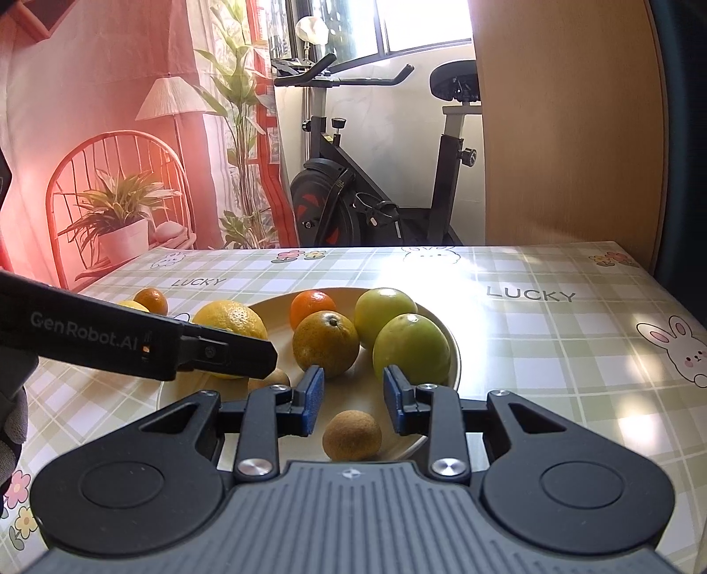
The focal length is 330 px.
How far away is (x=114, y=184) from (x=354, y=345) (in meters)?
0.774

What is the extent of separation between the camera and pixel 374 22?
1.168 m

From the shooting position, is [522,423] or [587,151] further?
[587,151]

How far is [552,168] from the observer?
40.8 cm

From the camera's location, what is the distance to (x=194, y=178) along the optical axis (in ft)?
2.677

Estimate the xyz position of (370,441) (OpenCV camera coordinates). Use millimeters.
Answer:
(8, 62, 125)

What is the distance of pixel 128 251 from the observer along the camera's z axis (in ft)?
2.227

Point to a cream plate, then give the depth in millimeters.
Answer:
[453,353], 183 millimeters

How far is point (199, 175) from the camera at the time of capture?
2.724ft

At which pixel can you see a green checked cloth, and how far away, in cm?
[553, 353], 20.2 cm

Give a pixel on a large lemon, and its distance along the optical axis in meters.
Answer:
(232, 320), 0.205 meters

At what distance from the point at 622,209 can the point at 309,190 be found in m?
1.143

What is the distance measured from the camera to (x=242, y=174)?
1024 millimetres

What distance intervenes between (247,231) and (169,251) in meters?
0.489

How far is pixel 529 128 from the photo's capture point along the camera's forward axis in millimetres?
404

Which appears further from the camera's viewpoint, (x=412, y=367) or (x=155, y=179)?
(x=155, y=179)

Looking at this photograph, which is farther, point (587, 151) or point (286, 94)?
point (286, 94)

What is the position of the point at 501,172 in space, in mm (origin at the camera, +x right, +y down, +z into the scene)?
(246, -194, 474)

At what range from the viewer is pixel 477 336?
238 millimetres

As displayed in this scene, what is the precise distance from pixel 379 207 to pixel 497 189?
1.349ft
